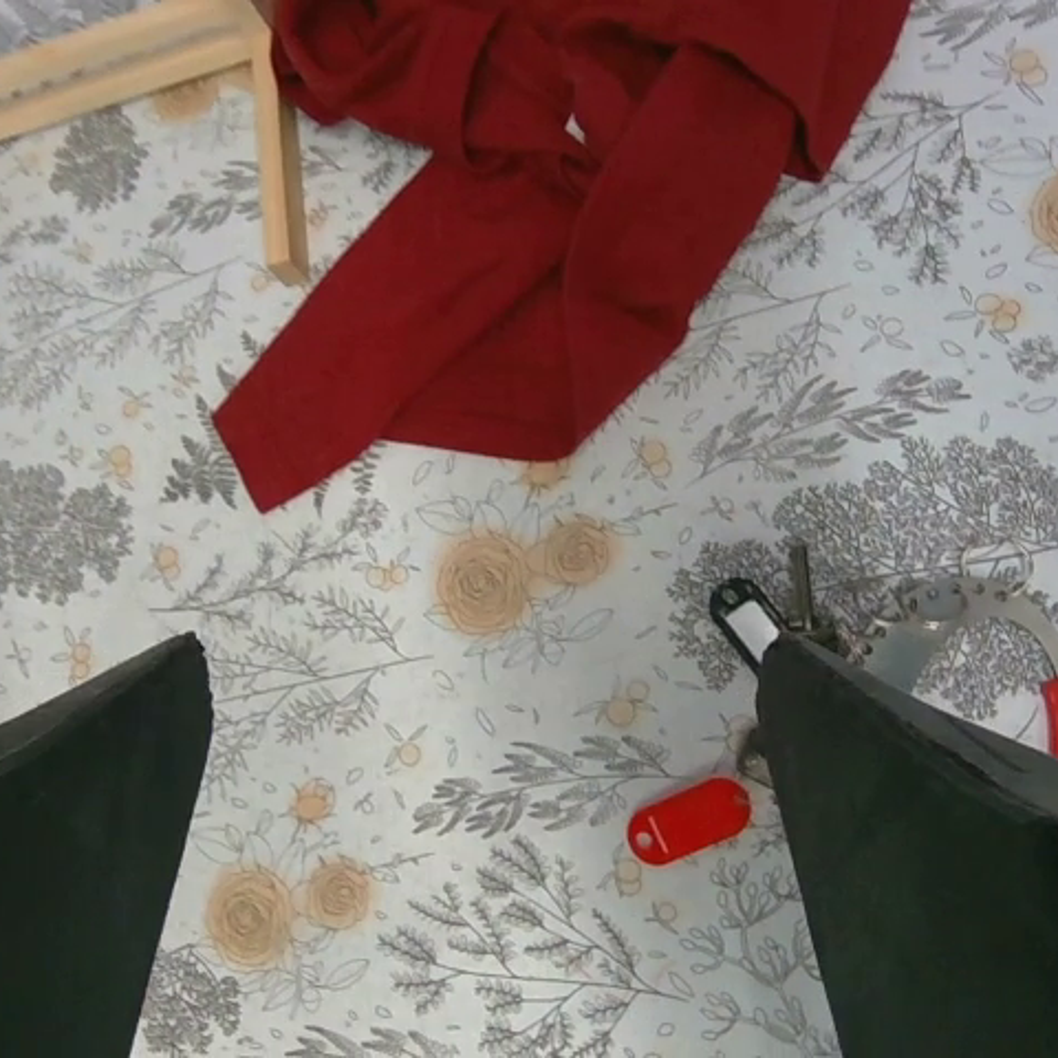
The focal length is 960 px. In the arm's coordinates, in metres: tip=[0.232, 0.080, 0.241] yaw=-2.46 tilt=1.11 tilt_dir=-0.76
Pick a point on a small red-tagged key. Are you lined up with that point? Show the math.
Small red-tagged key: pixel (688, 821)
Going straight down, the gripper lands at: (650, 710)
Gap right in the picture ~ 0.014 m
Gap up in the picture ~ -0.042 m
Picture right, in the arm's axes = (cos(yaw), sin(yaw)) = (cos(-2.46), sin(-2.46)) = (-0.777, -0.630)
Picture up, in the arm's axes = (-sin(yaw), cos(yaw)) = (0.630, -0.777)
Move = gap right * picture right + gap up * picture up = 0.014 * (-0.777, -0.630) + (-0.042) * (0.630, -0.777) = (-0.037, 0.024) m
Target = tip + move = (0.232, 0.080) + (-0.037, 0.024) = (0.195, 0.104) m
Distance to move = sqrt((-0.037)**2 + 0.024**2) = 0.044 m
Lined up (within 0.02 m)? 0.044 >= 0.02, so no
